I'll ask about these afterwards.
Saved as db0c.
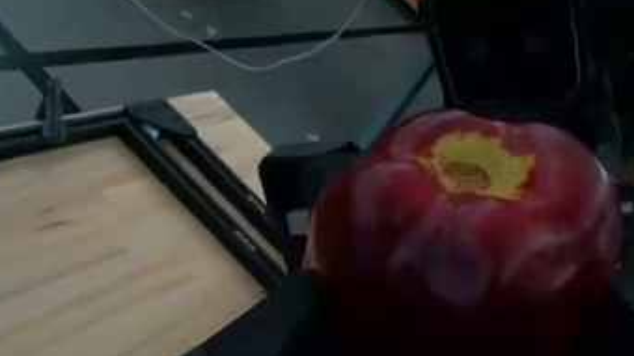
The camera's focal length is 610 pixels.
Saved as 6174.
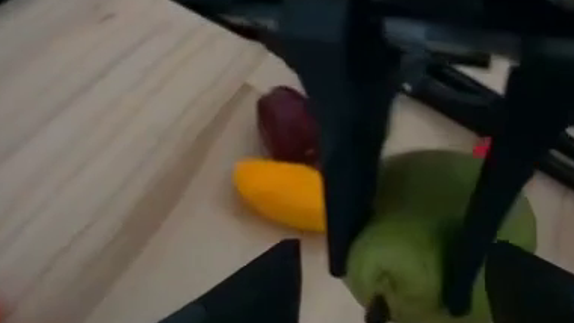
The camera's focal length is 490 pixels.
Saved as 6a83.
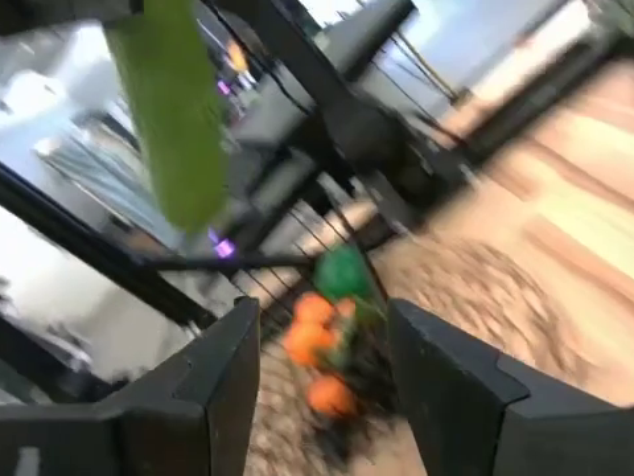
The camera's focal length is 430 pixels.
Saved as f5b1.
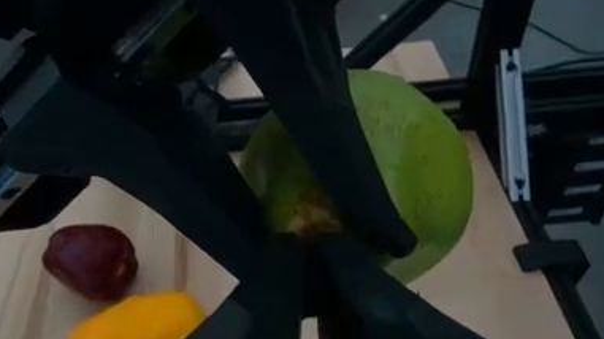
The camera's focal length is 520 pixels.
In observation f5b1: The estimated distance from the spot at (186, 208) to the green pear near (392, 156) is 5.1 centimeters.
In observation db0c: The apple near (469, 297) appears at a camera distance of 8.3 centimeters.
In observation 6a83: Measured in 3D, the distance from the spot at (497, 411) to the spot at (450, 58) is 316.7 centimeters.
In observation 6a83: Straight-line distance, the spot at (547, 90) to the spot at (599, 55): 6.2 centimeters.
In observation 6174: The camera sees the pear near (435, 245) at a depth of 14.3 centimeters.
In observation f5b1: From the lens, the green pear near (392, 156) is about 12.7 centimeters away.
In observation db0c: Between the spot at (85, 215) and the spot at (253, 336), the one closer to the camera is the spot at (253, 336).
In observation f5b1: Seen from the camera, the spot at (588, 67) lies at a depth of 65.5 centimeters.
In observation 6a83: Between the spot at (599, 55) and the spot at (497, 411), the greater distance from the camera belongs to the spot at (599, 55).
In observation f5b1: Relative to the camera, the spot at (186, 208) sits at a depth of 11.9 centimeters.
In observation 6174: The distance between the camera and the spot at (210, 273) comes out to 44.3 centimeters.
